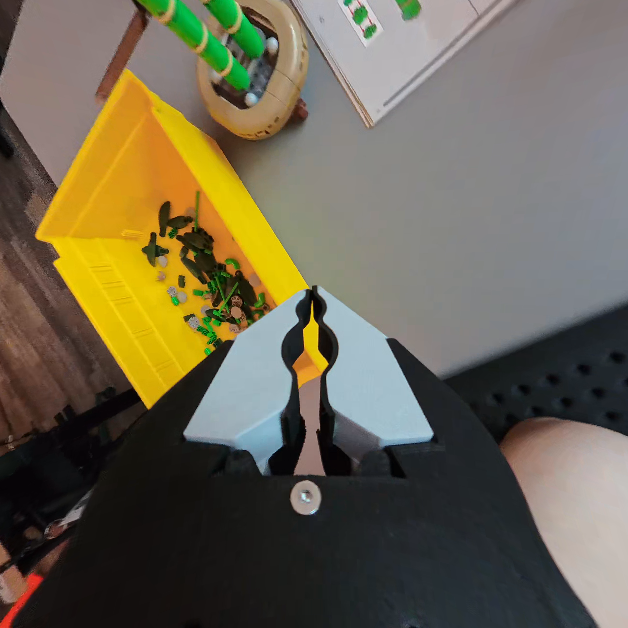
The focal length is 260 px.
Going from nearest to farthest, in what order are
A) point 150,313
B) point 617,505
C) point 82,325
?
point 617,505 < point 150,313 < point 82,325

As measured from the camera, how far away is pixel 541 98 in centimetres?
19.9

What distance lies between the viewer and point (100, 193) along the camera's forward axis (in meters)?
0.279

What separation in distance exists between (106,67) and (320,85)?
0.289m

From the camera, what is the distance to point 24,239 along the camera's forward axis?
1.654 meters

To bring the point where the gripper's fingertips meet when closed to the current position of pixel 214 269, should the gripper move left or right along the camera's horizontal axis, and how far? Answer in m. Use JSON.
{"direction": "left", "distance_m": 0.126}

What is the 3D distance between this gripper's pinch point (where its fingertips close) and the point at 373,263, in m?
0.139

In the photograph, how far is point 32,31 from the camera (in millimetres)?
353

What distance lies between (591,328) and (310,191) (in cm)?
27.4

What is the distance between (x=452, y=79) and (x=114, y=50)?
1.272 ft

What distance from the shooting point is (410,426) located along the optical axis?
0.219 feet

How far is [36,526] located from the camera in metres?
1.040

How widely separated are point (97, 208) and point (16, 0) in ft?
6.633

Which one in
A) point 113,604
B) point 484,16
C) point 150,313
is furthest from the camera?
point 150,313

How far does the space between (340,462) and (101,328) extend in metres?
0.318

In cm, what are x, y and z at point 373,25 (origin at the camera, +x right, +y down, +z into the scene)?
(5.0, -24.6, 22.4)

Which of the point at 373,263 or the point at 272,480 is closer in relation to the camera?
the point at 272,480

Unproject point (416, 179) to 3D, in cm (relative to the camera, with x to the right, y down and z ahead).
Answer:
(9.4, -12.3, 24.0)

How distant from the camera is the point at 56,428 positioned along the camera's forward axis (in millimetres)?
1069

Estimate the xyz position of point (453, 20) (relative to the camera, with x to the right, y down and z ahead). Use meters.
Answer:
(0.108, -0.229, 0.205)

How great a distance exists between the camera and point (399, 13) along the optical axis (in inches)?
8.50

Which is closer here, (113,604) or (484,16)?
(113,604)

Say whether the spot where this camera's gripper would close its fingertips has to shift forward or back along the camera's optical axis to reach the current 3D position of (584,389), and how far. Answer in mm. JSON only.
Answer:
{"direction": "forward", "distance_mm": 61}

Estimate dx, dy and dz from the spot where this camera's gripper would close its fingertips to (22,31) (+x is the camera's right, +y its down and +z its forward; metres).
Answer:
(-0.396, -0.370, 0.206)

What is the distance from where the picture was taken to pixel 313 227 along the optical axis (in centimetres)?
28.4

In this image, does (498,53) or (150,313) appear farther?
(150,313)
